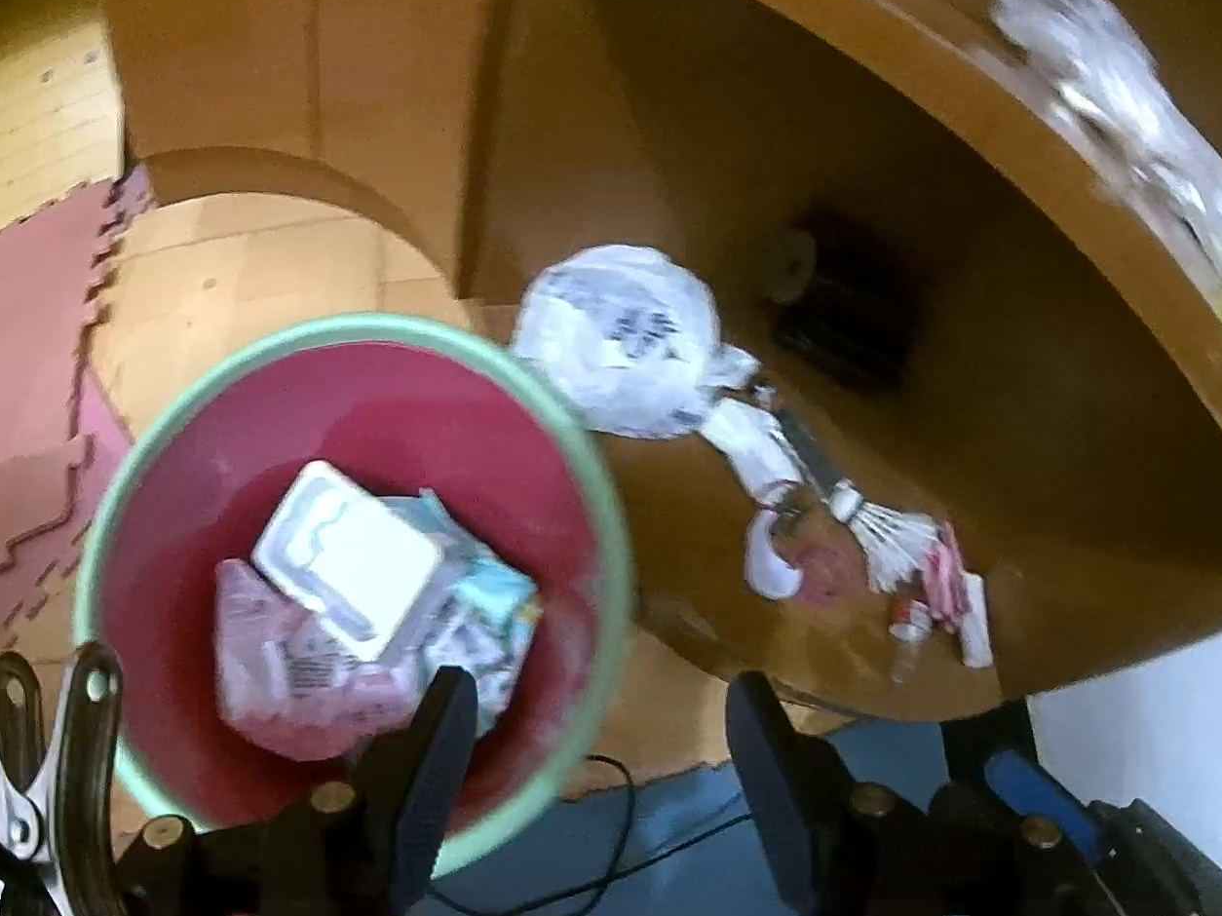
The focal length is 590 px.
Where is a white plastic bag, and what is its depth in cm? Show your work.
Pixel: (619, 326)
Edge pixels: (554, 265), (706, 413)
Span in the image = sqrt((706 - 554)^2 + (413 - 265)^2) = 212 px
Actual span ≈ 15.5 cm
Depth = focal length * actual span / span in the image = 590 * 15.5 / 212 = 43.1 cm
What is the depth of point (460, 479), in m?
0.326
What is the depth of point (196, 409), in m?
0.235
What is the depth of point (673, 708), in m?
0.460
